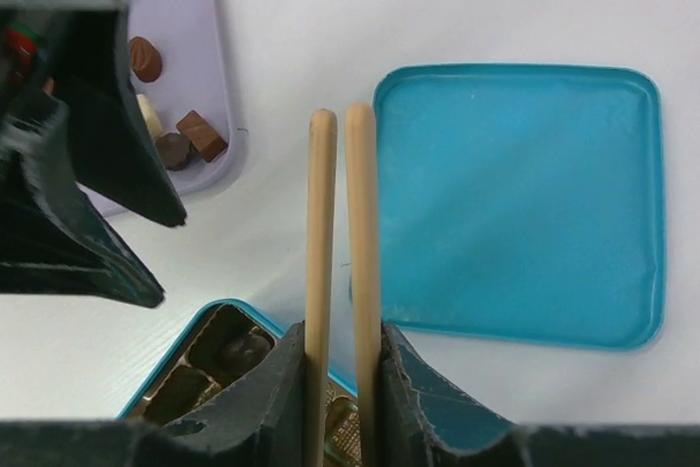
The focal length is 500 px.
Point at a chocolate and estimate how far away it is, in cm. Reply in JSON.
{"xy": [145, 58], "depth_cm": 38.3}
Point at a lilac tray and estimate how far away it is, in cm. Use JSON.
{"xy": [177, 21], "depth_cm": 40.4}
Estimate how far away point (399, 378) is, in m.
0.099
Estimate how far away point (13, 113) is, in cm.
14.0
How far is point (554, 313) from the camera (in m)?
0.304
